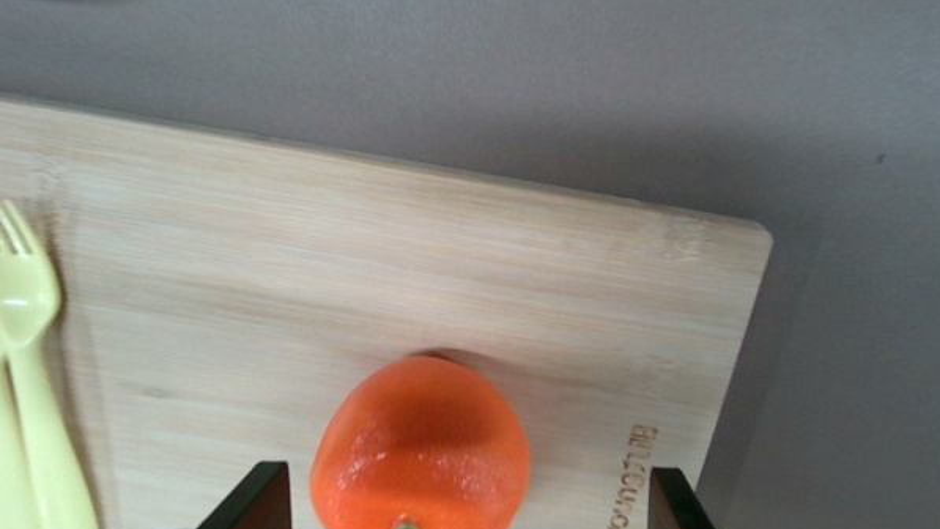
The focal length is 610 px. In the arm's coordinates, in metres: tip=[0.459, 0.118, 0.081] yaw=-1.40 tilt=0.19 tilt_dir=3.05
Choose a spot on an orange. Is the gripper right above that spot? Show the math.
Orange: pixel (421, 466)
Going straight down, the gripper lands at: (481, 434)
Offset right in the picture ≈ -0.018 m
Offset up in the picture ≈ -0.006 m
Picture right, in the arm's axes = (cos(yaw), sin(yaw)) = (cos(-1.40), sin(-1.40)) = (0.170, -0.985)
Picture up, in the arm's axes = (-sin(yaw), cos(yaw)) = (0.985, 0.170)
Move = offset right × picture right + offset up × picture up = -0.018 × (0.170, -0.985) + (-0.006) × (0.985, 0.170) = (-0.009, 0.017) m
Target = tip + move = (0.459, 0.118) + (-0.009, 0.017) = (0.450, 0.135) m
Length of the move = √((-0.009)² + 0.017²) = 0.019 m
Lined up (within 0.02 m)? 0.019 < 0.02, so yes
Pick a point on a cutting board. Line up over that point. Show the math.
Cutting board: pixel (246, 274)
Going straight down, the gripper lands at: (481, 434)
Offset right in the picture ≈ -0.091 m
Offset up in the picture ≈ 0.043 m
Picture right, in the arm's axes = (cos(yaw), sin(yaw)) = (cos(-1.40), sin(-1.40)) = (0.170, -0.985)
Picture up, in the arm's axes = (-sin(yaw), cos(yaw)) = (0.985, 0.170)
Move = offset right × picture right + offset up × picture up = -0.091 × (0.170, -0.985) + 0.043 × (0.985, 0.170) = (0.027, 0.097) m
Target = tip + move = (0.459, 0.118) + (0.027, 0.097) = (0.486, 0.215) m
Length of the move = √(0.027² + 0.097²) = 0.101 m
Already lined up (within 0.02 m)? 0.101 ≥ 0.02, so no
